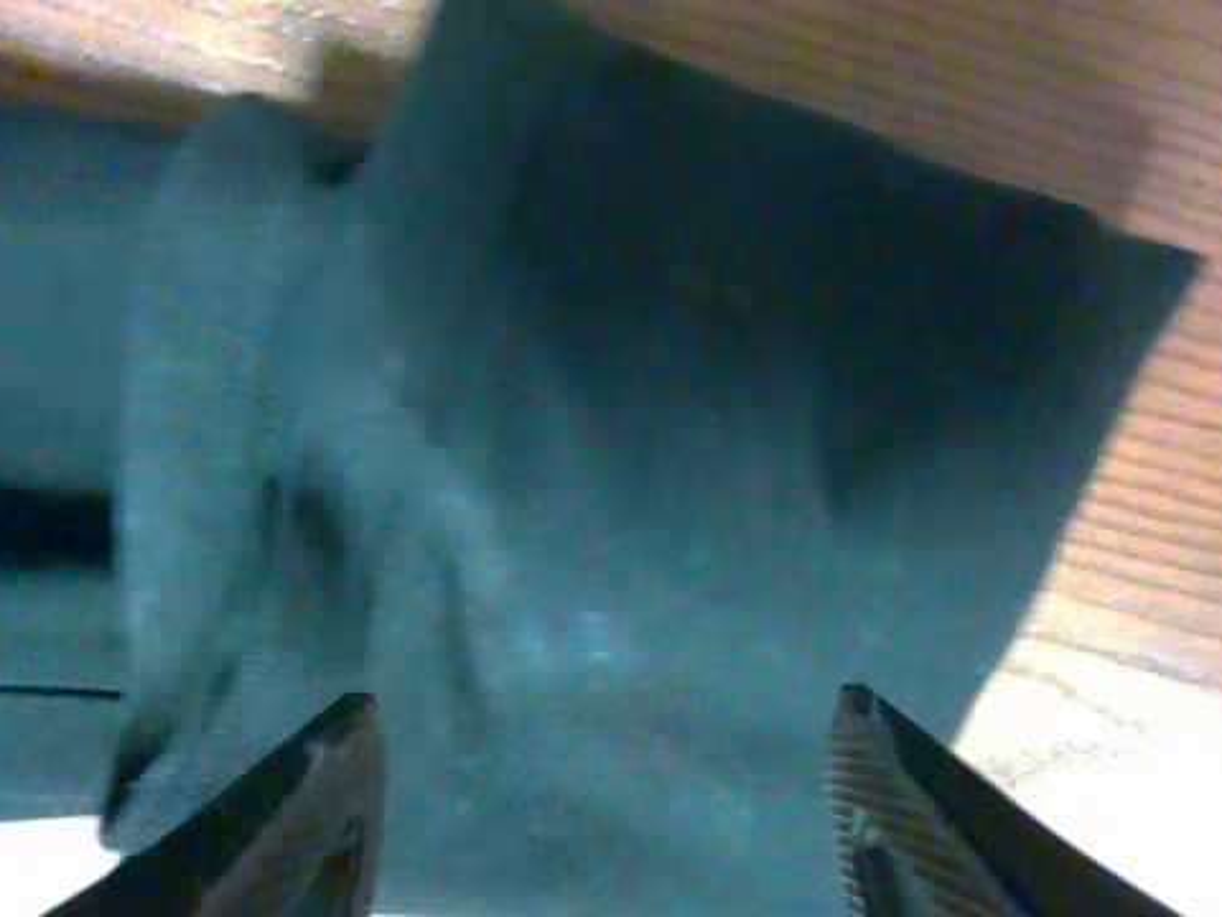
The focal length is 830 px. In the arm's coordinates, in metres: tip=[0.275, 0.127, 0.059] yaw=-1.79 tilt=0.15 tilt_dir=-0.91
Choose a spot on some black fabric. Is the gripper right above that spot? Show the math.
Black fabric: pixel (612, 403)
Where the gripper would land: (567, 528)
Gap right in the image: about 0.009 m
Gap up in the image: about 0.024 m
Image right, in the arm's axes = (cos(yaw), sin(yaw)) = (cos(-1.79), sin(-1.79)) = (-0.217, -0.976)
Image up, in the arm's axes = (-sin(yaw), cos(yaw)) = (0.976, -0.217)
Move = gap right * image right + gap up * image up = 0.009 * (-0.217, -0.976) + 0.024 * (0.976, -0.217) = (0.021, -0.014) m
Goal = tip + move = (0.275, 0.127) + (0.021, -0.014) = (0.296, 0.113) m
Length of the move = sqrt(0.021^2 + (-0.014)^2) = 0.025 m
Lined up (within 0.02 m)? 0.025 >= 0.02, so no
